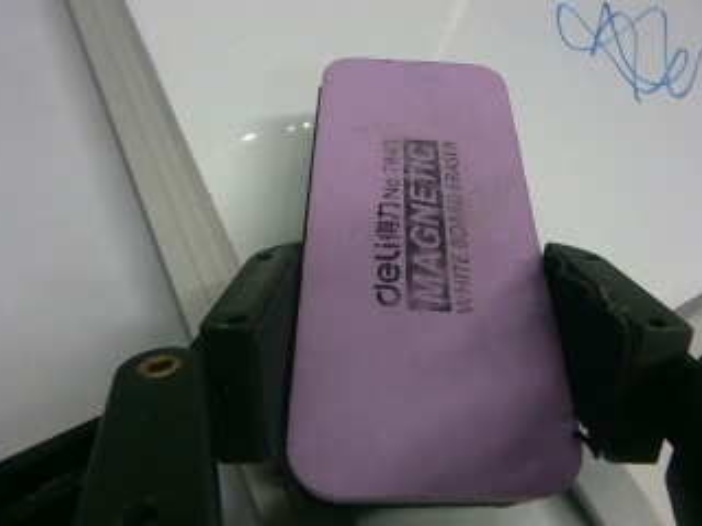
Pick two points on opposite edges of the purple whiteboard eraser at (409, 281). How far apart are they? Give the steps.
Real size ≈ 4.5 cm
Edge pixels: (303, 281), (545, 281)
Size in the image = 545 - 303 = 242 px
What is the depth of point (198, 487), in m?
0.05
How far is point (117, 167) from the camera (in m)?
0.14
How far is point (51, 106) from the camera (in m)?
0.15
